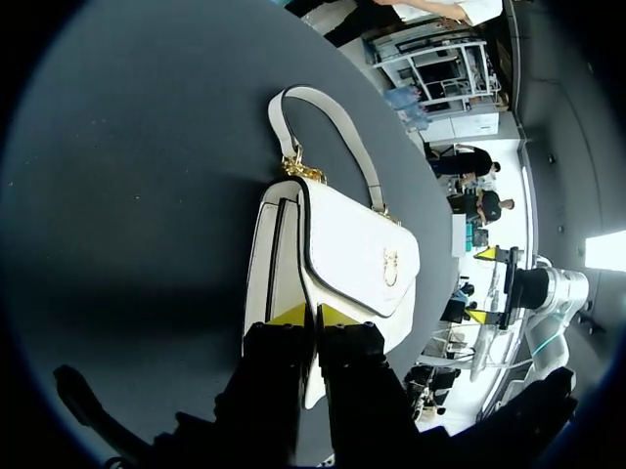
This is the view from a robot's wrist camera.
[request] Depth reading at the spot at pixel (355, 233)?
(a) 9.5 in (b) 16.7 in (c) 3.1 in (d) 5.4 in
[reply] (d)
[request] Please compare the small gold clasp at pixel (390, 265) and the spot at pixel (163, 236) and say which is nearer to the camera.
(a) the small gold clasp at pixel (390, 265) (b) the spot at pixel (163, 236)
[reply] (b)
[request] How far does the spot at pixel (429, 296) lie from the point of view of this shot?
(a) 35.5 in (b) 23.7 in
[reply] (b)
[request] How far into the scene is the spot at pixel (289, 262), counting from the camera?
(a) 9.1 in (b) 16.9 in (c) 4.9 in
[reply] (c)
